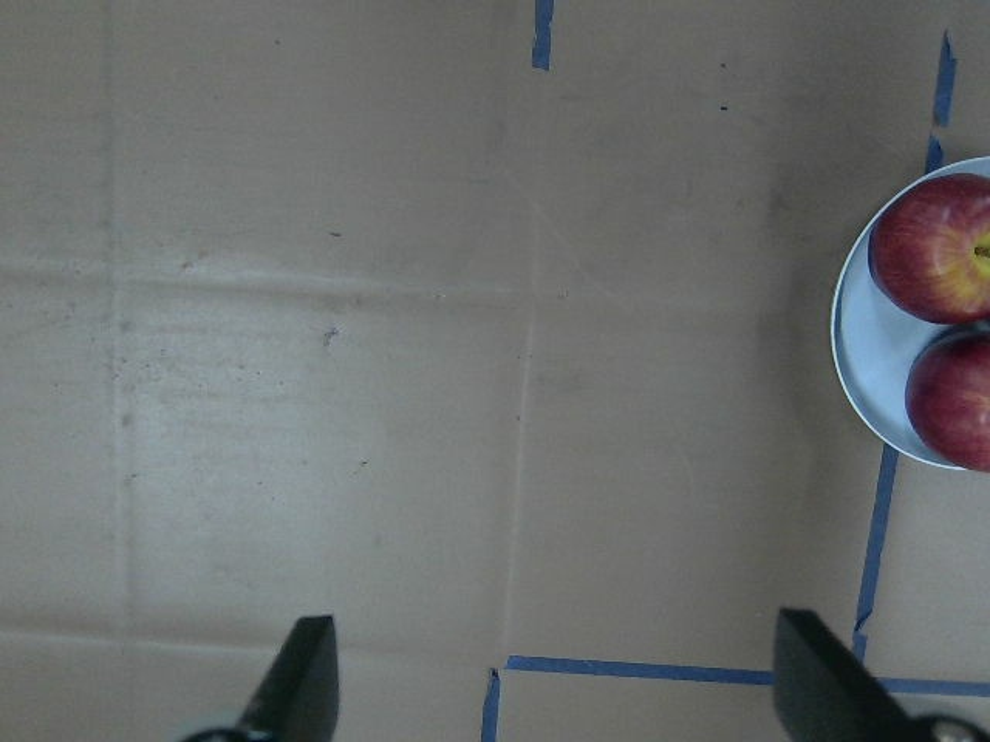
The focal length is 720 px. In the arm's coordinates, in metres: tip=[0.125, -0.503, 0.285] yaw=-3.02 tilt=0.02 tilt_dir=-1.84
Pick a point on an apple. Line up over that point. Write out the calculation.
Apple: pixel (930, 240)
Going straight down, the gripper lands at: (519, 426)
Gap right in the image ~ 0.205 m
Gap up in the image ~ 0.101 m
Image right, in the arm's axes = (cos(yaw), sin(yaw)) = (cos(-3.02), sin(-3.02)) = (-0.993, -0.121)
Image up, in the arm's axes = (-sin(yaw), cos(yaw)) = (0.121, -0.993)
Move = gap right * image right + gap up * image up = 0.205 * (-0.993, -0.121) + 0.101 * (0.121, -0.993) = (-0.191, -0.125) m
New position = tip + move = (0.125, -0.503) + (-0.191, -0.125) = (-0.066, -0.628) m
Length of the move = sqrt((-0.191)**2 + (-0.125)**2) = 0.228 m
Lined up before the move (within 0.02 m)? 0.228 >= 0.02, so no
